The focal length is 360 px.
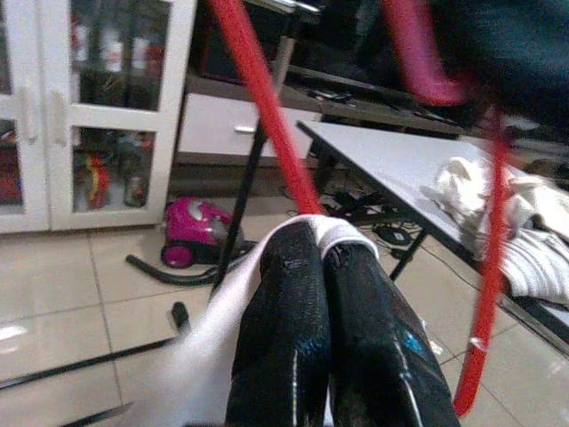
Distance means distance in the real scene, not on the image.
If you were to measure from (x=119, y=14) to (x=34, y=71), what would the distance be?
0.822ft

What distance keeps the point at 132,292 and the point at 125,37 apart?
706 mm

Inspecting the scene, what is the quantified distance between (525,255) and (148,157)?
104.4 centimetres

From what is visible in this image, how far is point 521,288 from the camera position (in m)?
0.404

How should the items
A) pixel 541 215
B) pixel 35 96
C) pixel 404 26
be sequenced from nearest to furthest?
pixel 404 26 < pixel 541 215 < pixel 35 96

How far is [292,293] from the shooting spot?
0.063 m

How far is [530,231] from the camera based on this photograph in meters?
0.437

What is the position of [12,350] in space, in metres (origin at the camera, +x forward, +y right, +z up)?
(0.835, -0.639, -0.315)

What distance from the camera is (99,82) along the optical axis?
968mm

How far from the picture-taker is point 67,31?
843mm

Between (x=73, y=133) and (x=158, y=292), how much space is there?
0.509 m

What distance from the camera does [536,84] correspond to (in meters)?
0.090

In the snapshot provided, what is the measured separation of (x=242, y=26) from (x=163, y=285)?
111.7 centimetres

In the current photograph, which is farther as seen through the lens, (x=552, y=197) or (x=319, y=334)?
(x=552, y=197)

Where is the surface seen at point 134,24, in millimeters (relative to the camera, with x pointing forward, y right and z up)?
(942, -404, 499)

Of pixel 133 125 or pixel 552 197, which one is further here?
pixel 133 125

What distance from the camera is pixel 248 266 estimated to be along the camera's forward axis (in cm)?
9.1

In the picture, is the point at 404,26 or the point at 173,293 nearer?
the point at 404,26

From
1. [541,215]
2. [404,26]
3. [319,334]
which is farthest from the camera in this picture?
[541,215]

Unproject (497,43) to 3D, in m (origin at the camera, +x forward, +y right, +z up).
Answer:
(0.091, 0.053, 0.043)

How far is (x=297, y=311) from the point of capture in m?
0.060

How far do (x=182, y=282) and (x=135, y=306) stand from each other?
0.521 ft

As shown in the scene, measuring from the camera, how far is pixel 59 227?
108.2 cm
